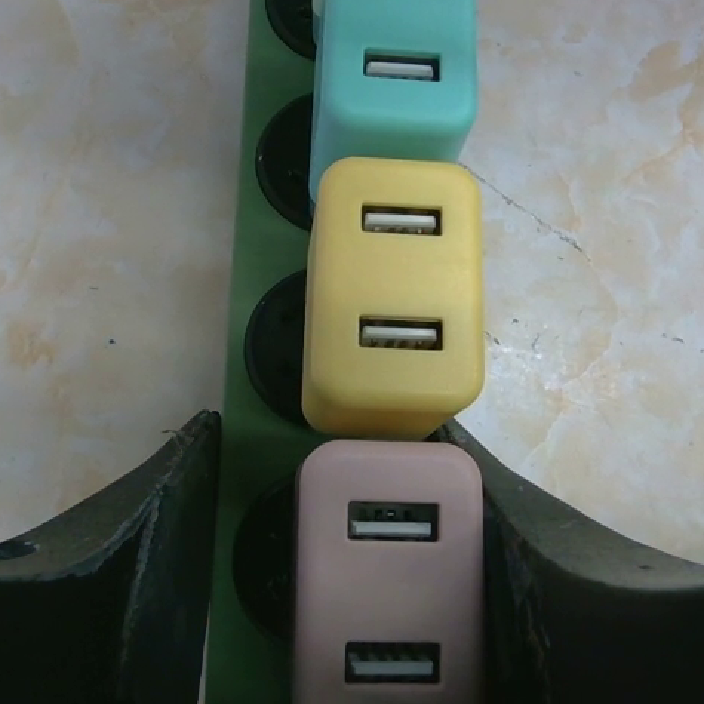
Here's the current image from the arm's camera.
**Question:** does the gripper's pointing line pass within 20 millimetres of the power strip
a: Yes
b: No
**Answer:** b

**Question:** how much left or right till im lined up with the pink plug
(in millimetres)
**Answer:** 9 millimetres to the right

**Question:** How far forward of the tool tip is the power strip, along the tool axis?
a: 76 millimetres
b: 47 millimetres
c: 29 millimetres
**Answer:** c

